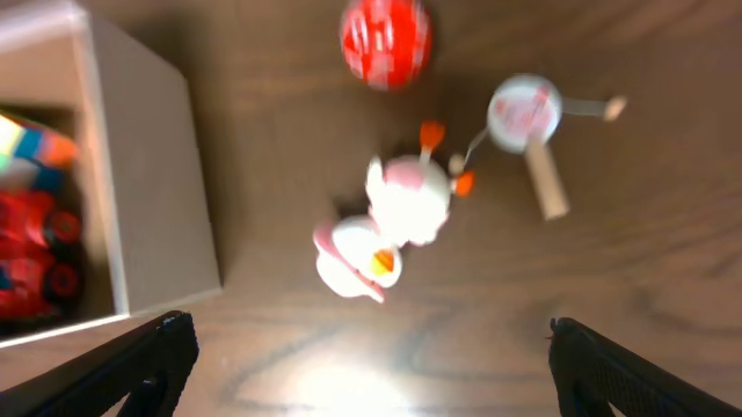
From the wooden handle seen at (546, 180), is the red ball seen at (386, 42) down or up in the frame?
A. up
B. down
Answer: A. up
So, is the wooden handle seen at (546, 180) currently left of my fingers?
A. No
B. Yes
Answer: A. No
To avoid a collision with the red ball seen at (386, 42), should the gripper sidestep left or right?
A. left
B. right
Answer: A. left
Would the gripper's fingertips be past the red ball seen at (386, 42) after a 90 millimeters push forward?
A. Yes
B. No
Answer: B. No
